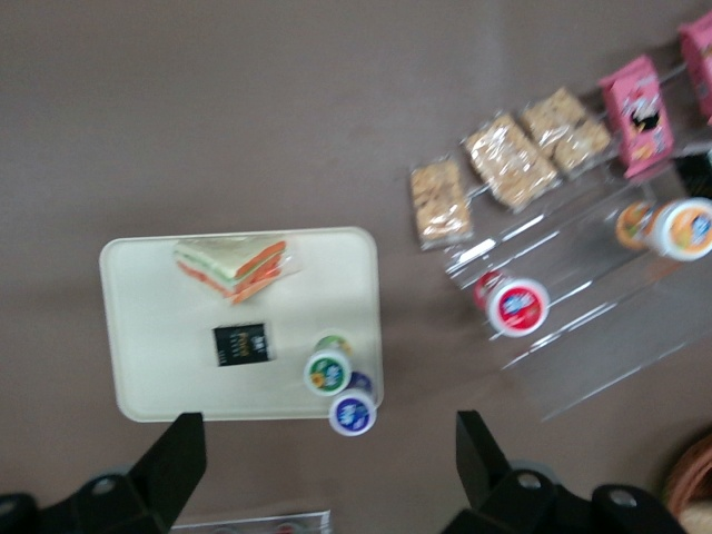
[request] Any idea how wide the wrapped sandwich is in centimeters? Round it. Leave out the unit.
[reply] 13
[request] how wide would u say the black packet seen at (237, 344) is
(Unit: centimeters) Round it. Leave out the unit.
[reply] 7
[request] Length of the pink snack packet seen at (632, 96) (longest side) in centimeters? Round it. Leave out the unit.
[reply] 12
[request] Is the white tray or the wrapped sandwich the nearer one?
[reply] wrapped sandwich
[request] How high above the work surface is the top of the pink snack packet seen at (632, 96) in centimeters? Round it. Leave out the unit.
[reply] 7
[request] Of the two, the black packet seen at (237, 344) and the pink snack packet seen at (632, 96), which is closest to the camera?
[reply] pink snack packet
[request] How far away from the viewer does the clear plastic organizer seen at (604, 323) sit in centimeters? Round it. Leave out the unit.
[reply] 59
